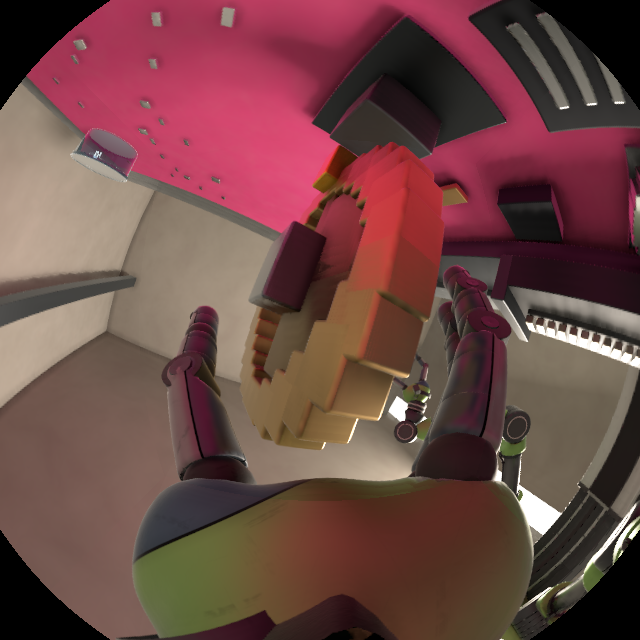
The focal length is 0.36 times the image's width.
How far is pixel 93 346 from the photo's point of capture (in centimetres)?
100.9

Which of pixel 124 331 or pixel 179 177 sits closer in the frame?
pixel 179 177

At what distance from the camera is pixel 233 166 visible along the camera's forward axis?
1.176 feet

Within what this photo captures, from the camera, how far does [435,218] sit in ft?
0.219

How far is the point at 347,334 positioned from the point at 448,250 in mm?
338

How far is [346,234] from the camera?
98 mm

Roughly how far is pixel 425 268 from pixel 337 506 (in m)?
0.064

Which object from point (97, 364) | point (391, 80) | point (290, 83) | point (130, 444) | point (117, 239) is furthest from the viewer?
point (117, 239)

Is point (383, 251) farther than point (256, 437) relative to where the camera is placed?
No

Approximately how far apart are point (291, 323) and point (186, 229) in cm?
171.7

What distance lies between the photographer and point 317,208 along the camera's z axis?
15.5 cm

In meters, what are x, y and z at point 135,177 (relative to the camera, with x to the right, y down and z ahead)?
(-0.752, -0.581, 0.594)

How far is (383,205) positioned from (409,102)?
12.7 centimetres

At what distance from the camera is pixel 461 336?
0.077 meters

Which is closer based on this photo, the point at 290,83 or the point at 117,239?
the point at 290,83

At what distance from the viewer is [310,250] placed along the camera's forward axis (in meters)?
0.115

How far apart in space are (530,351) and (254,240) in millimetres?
2448

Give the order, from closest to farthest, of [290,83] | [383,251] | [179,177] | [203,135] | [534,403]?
[383,251] → [290,83] → [203,135] → [179,177] → [534,403]

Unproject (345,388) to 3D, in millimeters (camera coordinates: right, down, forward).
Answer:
(7, 18, 60)

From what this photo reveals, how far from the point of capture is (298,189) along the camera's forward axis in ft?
1.250

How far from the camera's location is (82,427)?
0.511 meters

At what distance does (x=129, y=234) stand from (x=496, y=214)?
1.895 m

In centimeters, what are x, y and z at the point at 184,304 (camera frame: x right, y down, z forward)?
(-100.2, -11.5, 150.0)
